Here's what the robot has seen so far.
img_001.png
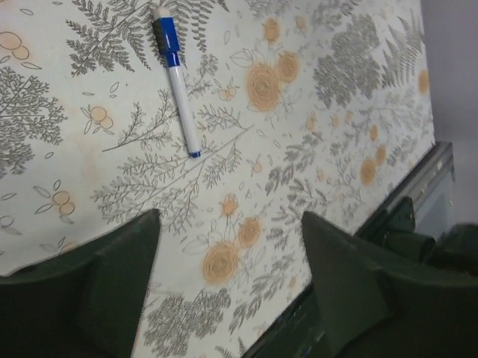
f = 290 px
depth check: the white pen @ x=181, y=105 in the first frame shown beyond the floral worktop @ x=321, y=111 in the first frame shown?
No.
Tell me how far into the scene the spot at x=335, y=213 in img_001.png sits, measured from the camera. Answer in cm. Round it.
Roughly 38 cm.
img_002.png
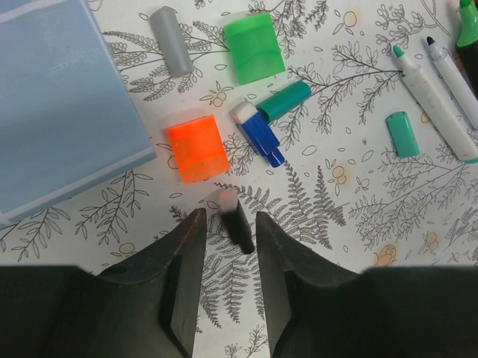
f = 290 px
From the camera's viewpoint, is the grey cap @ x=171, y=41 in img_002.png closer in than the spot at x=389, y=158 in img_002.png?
Yes.
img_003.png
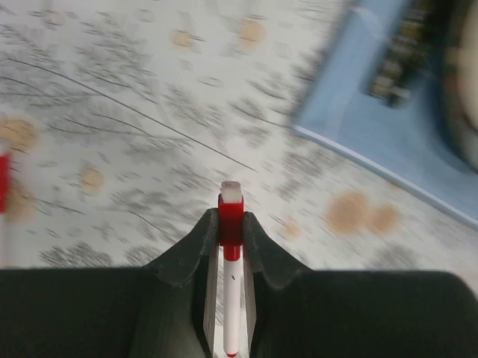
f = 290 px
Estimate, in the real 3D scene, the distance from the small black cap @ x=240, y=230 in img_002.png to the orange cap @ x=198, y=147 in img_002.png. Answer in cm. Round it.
Around 6 cm.
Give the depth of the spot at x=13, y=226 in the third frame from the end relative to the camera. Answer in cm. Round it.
I'd say 18 cm.
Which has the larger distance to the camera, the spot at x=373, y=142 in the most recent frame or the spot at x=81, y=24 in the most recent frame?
The spot at x=373, y=142 in the most recent frame is further away.
